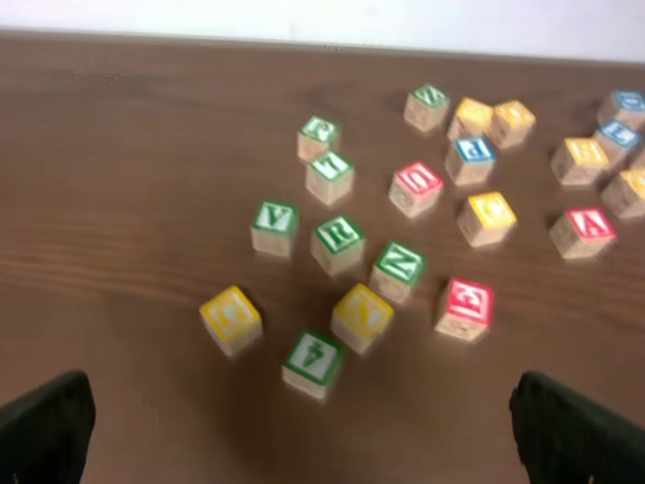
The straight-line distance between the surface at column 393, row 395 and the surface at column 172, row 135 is 31.3 cm.
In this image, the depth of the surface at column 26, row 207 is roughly 36.3 cm.
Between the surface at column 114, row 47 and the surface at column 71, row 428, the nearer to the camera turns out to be the surface at column 71, row 428.
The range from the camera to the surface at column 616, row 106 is 44.6 cm.
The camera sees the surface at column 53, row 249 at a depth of 34.1 cm.
